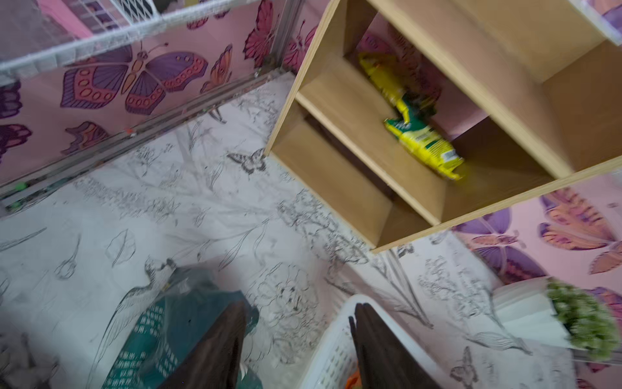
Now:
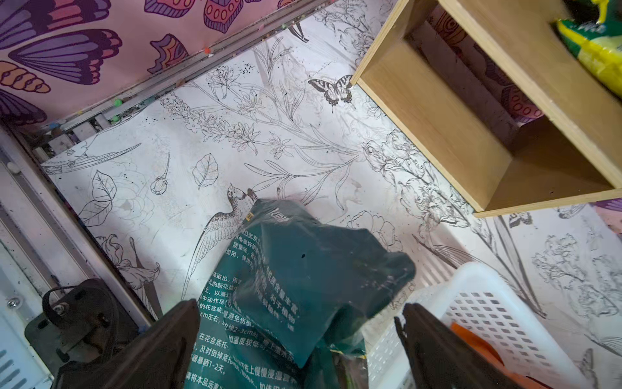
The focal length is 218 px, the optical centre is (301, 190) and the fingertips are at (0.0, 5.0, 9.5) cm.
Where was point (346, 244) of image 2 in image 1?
[222, 305]
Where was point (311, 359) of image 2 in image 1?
out of view
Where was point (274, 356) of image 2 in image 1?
out of view
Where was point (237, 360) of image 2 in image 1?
out of view
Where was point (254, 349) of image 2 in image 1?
out of view
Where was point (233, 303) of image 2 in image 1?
[137, 379]
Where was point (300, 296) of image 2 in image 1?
[184, 355]
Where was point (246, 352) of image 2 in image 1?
out of view
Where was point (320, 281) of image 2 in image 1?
[198, 339]
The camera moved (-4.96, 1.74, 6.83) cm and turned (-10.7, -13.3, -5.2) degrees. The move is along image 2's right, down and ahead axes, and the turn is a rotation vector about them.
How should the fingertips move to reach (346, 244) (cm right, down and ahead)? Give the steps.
Same point in image 1: (222, 305)
Lens distortion: small
Corrected for the turn = (222, 305) rotated by (10.7, 13.3, 5.2) degrees = (272, 248)
Shift in x = 272 - 346 = -74 px
Pixels from centre = 272 - 301 = -29 px
Depth = (focal length * move right - pixels from centre * move ahead) / shift = (218 * (-4.96) - (-29) * 6.83) / (-74) = (-1081.28 - (-198.07)) / (-74) = -883.21 / (-74) = 11.9 cm
Right of the camera ≈ 2.5 cm
Down from the camera ≈ 2.7 cm
Offset = (right, down, depth) - fingertips = (2.5, 2.7, 11.9) - (0.0, 5.0, 9.5) = (2.5, -2.3, 2.4) cm
Between the fingers? no
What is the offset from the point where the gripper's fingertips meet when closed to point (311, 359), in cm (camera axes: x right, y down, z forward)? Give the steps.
Same point in image 1: out of view, so can't triangulate
Estimated depth ≈ 15.6 cm
Right of the camera ≈ 0.7 cm
Down from the camera ≈ 11.3 cm
Offset = (right, down, depth) - fingertips = (0.7, 11.3, 15.6) - (0.0, 5.0, 9.5) = (0.7, 6.3, 6.1) cm
Between the fingers? no
